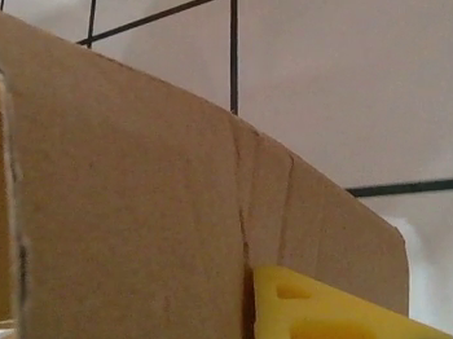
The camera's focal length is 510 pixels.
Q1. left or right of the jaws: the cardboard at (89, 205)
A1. Left.

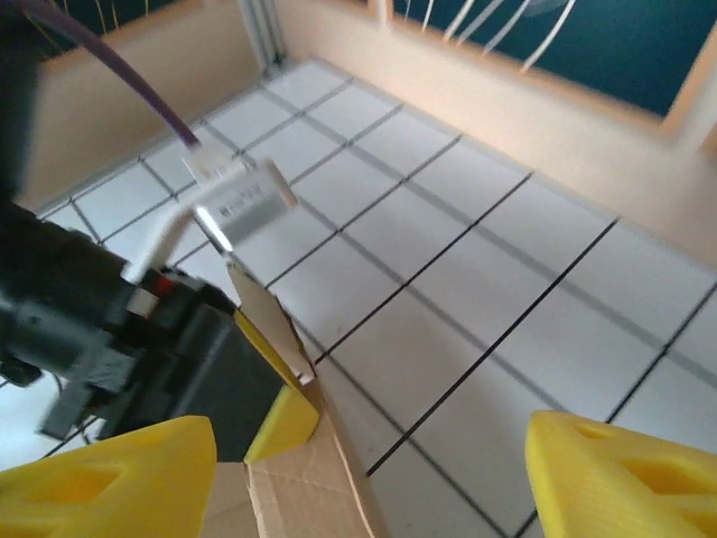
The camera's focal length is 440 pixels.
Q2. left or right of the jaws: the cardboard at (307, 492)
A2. Left.

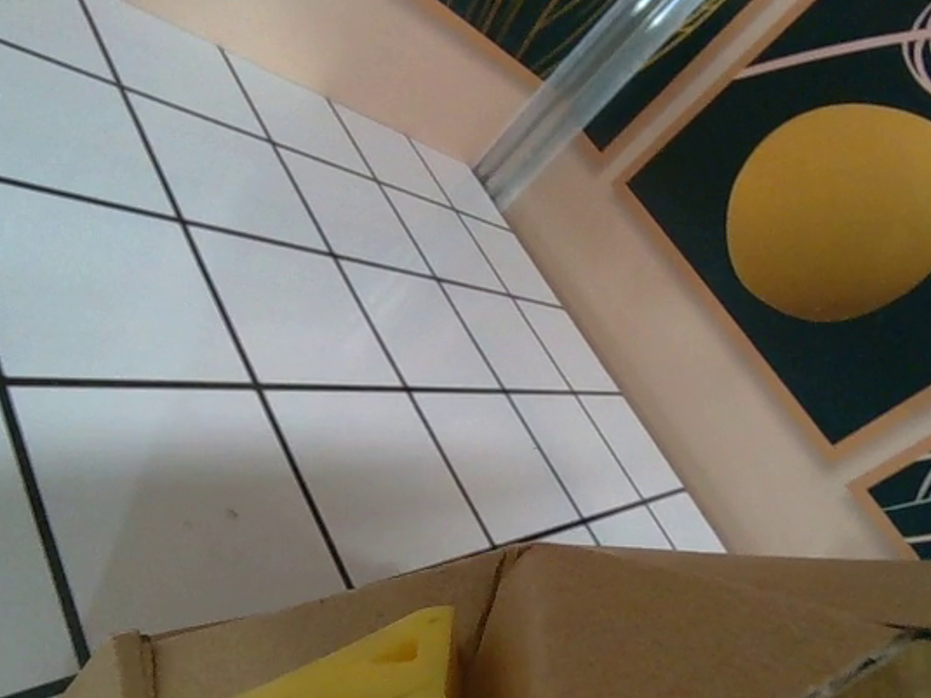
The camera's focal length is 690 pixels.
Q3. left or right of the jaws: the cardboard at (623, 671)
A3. Right.

